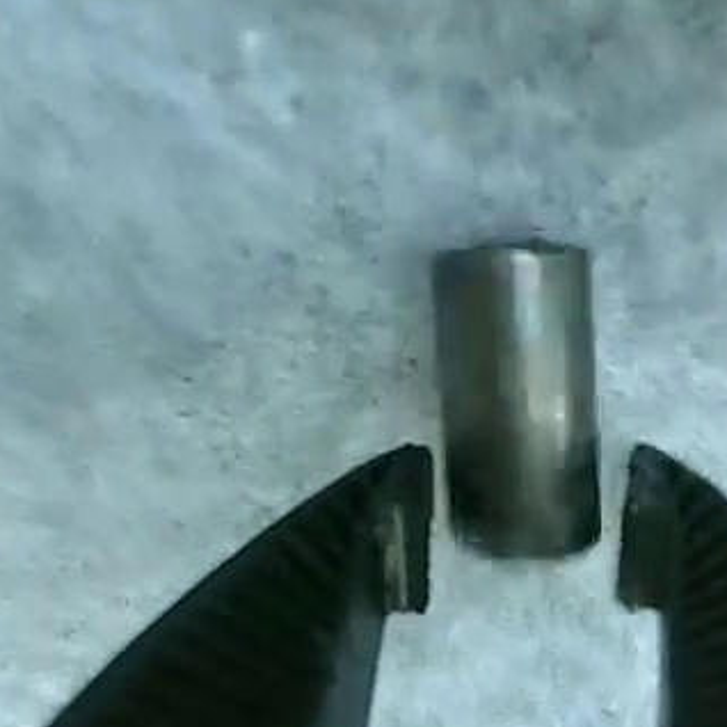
End to end, the short dark metal sleeve @ (517, 355) spans about 3.7 centimeters.
To fit around the short dark metal sleeve @ (517, 355), the fingers should spread 1.8 centimeters.
The distance between the lens and the short dark metal sleeve @ (517, 355) is 11.7 centimeters.
